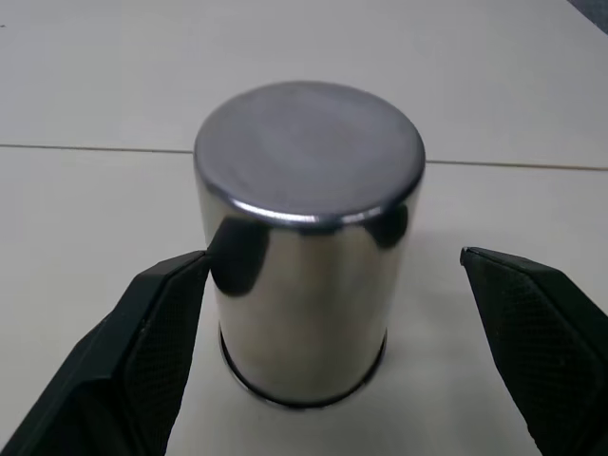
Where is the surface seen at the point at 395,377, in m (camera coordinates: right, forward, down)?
(0.030, 0.117, 0.047)

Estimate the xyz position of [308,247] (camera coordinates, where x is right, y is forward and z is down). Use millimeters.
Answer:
(2, 77, 4)

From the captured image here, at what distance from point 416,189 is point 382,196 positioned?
0.57 inches

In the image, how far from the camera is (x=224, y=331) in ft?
0.372

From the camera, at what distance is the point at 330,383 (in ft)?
0.366

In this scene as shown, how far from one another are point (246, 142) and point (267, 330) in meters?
0.047

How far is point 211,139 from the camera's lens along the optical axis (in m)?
0.089

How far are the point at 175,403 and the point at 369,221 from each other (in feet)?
0.172

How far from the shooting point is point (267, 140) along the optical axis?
0.293ft

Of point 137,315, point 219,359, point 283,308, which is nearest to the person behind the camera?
point 137,315

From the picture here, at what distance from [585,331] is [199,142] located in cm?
8.4

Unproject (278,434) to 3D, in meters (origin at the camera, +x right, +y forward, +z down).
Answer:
(-0.006, 0.109, 0.061)

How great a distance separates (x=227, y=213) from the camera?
7.8cm

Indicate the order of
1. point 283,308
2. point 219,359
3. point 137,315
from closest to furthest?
point 137,315 < point 283,308 < point 219,359

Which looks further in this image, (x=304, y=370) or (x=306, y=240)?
(x=304, y=370)

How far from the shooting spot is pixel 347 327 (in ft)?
0.320

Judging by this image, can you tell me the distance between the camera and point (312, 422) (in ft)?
0.369

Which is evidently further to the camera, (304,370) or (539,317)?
(304,370)

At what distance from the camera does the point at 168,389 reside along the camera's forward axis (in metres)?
0.069

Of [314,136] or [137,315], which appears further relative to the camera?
[314,136]

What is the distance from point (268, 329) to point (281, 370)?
1.8 cm

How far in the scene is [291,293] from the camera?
86 millimetres
